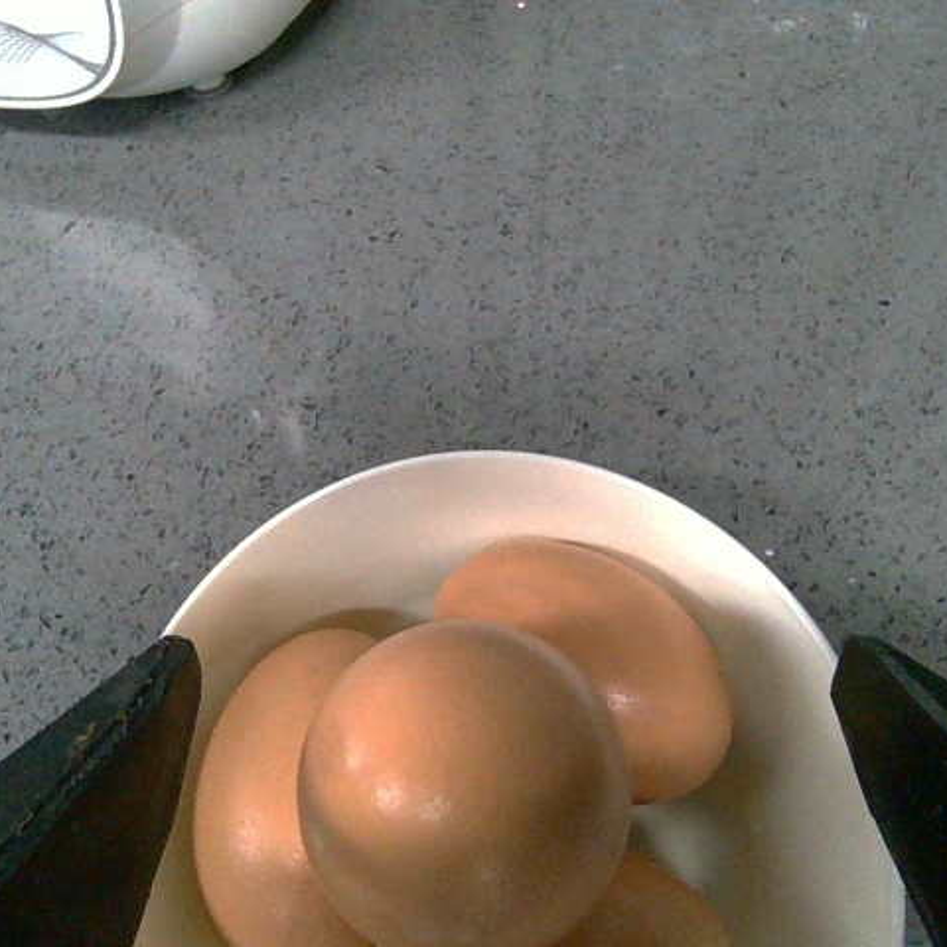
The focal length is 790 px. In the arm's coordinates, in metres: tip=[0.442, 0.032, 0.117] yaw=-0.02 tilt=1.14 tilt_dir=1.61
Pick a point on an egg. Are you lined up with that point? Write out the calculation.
Egg: at (466, 788)
Spot straight below the gripper: (497, 659)
Offset right in the picture ~ -0.004 m
Offset up in the picture ~ -0.018 m
Picture right, in the arm's axes = (cos(yaw), sin(yaw)) = (cos(-0.02), sin(-0.02)) = (1.000, -0.020)
Picture up, in the arm's axes = (-sin(yaw), cos(yaw)) = (0.020, 1.000)
Move = offset right * picture right + offset up * picture up = -0.004 * (1.000, -0.020) + (-0.018) * (0.020, 1.000) = (-0.004, -0.018) m
Goal = tip + move = (0.442, 0.032) + (-0.004, -0.018) = (0.438, 0.014) m
Length of the move = sqrt((-0.004)**2 + (-0.018)**2) = 0.018 m
Lined up (within 0.02 m)? 0.018 < 0.02, so yes
